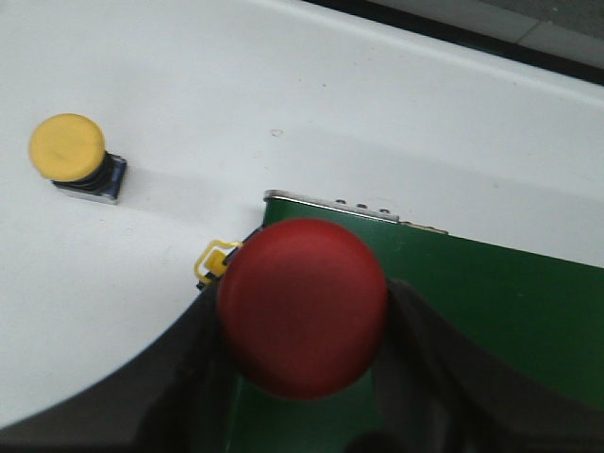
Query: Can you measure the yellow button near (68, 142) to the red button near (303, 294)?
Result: 20.3 cm
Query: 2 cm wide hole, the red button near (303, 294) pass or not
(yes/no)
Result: no
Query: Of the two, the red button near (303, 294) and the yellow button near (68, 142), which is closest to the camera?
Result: the red button
